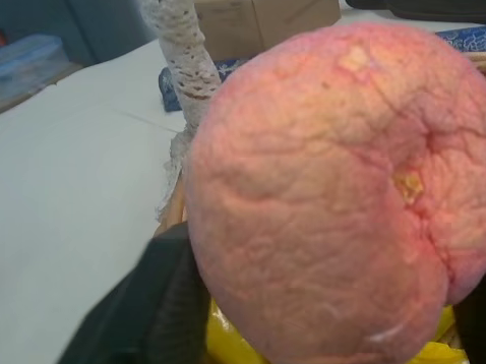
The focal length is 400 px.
The peach at (x=356, y=171) is approximately 6 centimeters in width.
Relative to the camera, the peach at (x=356, y=171) sits at a depth of 6 centimeters.
